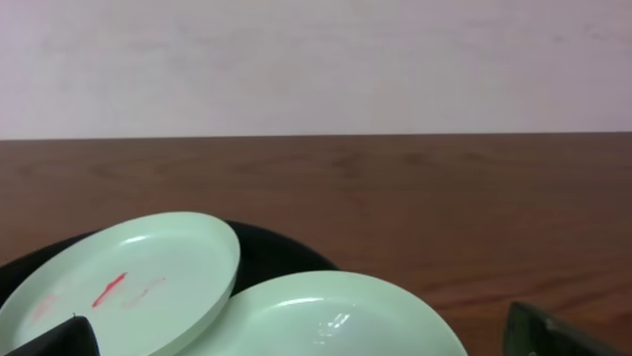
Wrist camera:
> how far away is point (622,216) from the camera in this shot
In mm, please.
The camera is 418 mm from point (622,216).
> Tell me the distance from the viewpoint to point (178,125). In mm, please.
About 602 mm from the camera.
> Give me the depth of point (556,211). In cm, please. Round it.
Estimated at 43 cm.
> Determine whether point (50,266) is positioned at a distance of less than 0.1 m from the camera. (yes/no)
no
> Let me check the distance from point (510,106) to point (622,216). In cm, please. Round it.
About 21 cm.
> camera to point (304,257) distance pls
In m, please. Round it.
0.34 m, roughly.
